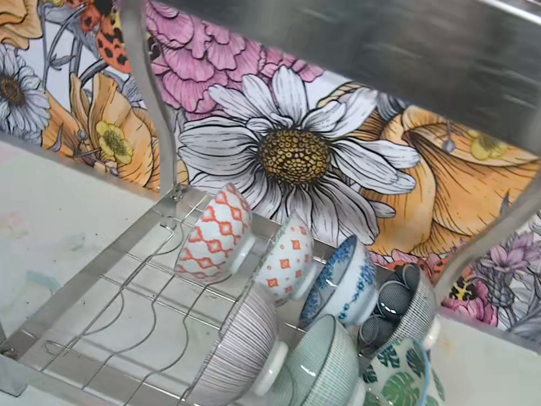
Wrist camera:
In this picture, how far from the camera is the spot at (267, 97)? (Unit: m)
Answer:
It's about 0.510 meters away.
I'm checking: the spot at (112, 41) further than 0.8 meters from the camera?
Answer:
no
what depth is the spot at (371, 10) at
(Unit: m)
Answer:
About 0.111 meters from the camera.
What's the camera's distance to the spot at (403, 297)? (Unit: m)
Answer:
About 0.428 meters.
